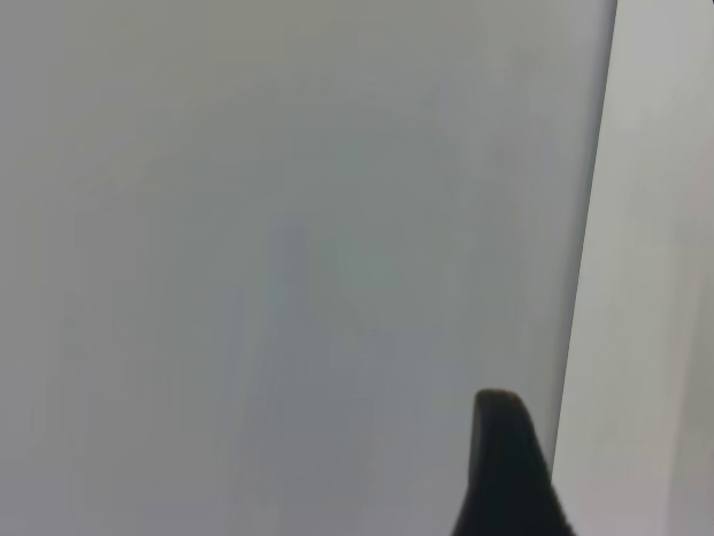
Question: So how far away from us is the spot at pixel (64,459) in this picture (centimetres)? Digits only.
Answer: 37.5

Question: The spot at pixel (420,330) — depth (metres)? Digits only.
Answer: 0.451

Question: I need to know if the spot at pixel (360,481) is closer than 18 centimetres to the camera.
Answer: No.

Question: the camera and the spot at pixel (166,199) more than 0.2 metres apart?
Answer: Yes.

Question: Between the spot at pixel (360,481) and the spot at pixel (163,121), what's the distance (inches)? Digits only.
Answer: 9.6

